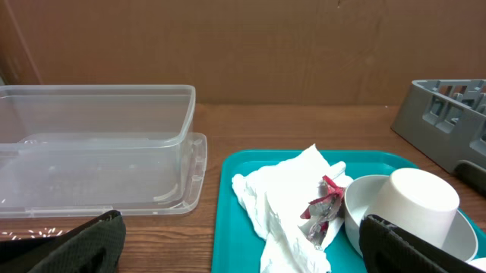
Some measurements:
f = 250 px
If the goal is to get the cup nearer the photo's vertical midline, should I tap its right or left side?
Right.
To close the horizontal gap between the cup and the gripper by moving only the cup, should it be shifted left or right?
Left.
